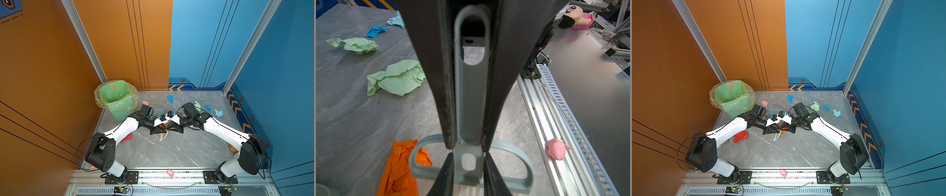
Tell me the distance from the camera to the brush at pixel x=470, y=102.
71 mm
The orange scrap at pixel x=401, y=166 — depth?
191 mm
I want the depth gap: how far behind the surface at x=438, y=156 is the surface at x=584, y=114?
102 mm
